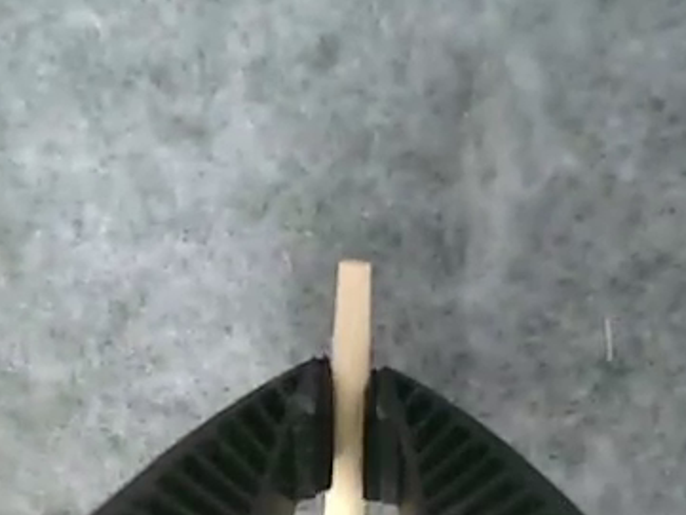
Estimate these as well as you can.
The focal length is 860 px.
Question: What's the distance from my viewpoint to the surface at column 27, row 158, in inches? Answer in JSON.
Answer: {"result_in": 6}

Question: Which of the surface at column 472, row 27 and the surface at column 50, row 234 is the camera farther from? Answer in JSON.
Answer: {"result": "surface at column 50, row 234"}

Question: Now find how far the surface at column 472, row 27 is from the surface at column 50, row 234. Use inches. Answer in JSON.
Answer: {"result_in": 3}

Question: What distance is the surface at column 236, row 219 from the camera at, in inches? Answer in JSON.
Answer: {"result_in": 6}

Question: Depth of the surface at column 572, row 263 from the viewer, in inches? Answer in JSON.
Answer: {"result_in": 6}

